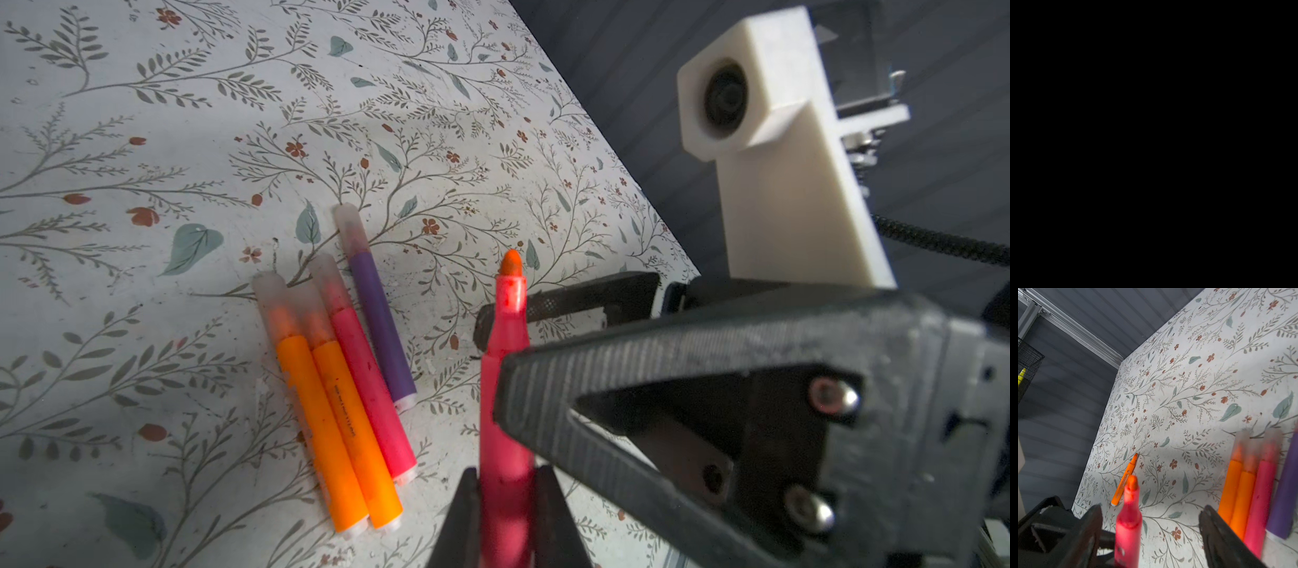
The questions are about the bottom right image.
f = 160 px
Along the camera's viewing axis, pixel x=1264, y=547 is 15.6 cm out.
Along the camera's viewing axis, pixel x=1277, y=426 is 18.4 cm out.
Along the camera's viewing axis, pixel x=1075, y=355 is 66.5 cm out.
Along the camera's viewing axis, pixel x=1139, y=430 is 40.4 cm out.
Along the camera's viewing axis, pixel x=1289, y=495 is 14.7 cm out.
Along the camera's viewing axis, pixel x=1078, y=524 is 7.5 cm out.
